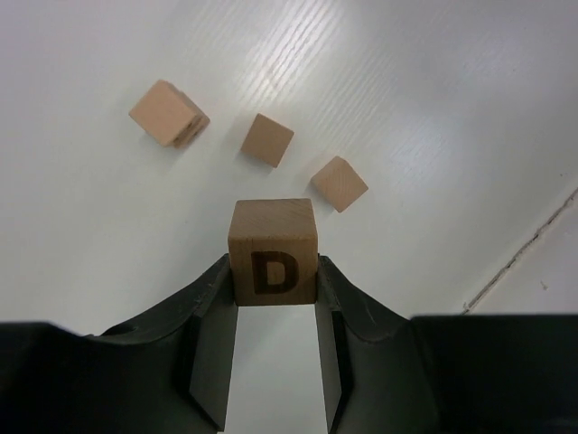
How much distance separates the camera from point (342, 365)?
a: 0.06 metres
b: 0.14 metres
a
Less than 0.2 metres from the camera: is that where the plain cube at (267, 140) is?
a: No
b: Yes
a
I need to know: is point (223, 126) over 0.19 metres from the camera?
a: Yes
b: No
a
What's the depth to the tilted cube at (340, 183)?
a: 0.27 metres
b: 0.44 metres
a
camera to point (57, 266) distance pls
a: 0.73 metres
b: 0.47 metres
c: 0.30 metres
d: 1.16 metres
c
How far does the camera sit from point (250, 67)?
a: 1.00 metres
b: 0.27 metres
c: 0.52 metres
b
